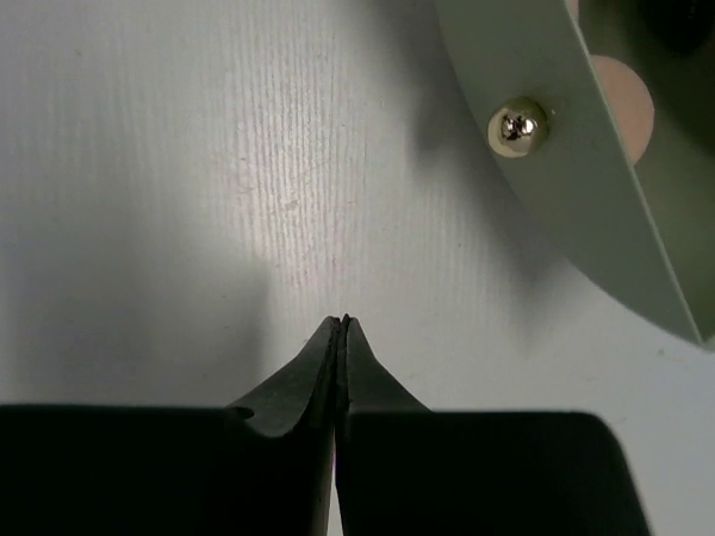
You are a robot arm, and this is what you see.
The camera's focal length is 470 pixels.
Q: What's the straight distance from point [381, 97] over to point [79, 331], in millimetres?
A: 167 millimetres
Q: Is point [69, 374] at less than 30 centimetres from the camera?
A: yep
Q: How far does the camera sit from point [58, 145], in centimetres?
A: 18.0 centimetres
